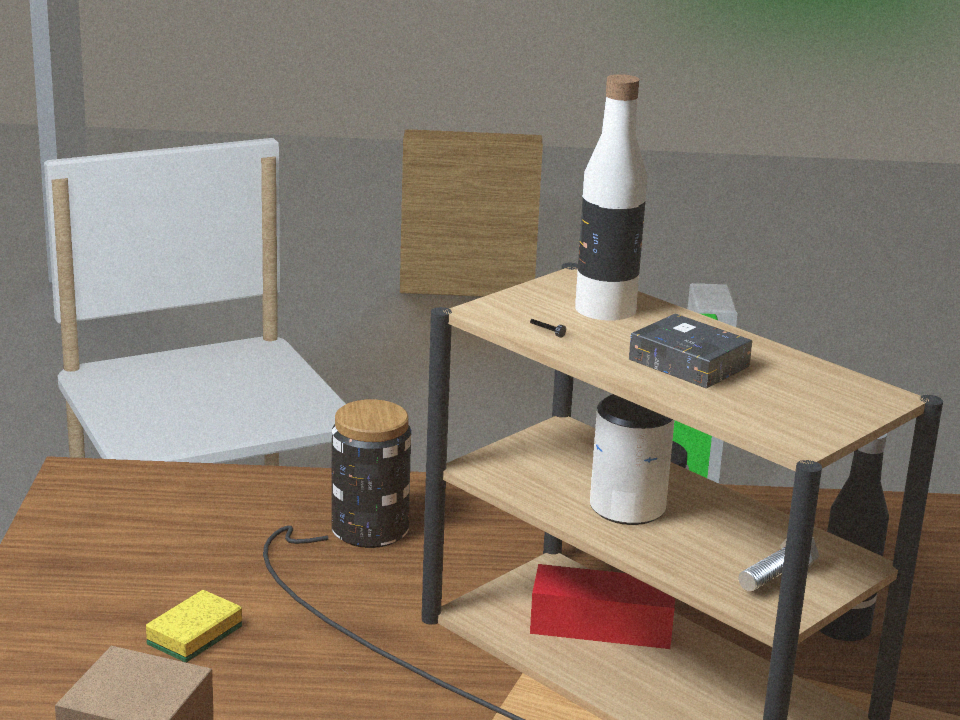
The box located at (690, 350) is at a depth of 1.51 metres.
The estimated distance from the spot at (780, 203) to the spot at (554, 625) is 3.98 metres.
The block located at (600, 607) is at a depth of 1.73 metres.
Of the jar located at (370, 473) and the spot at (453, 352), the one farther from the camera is the spot at (453, 352).
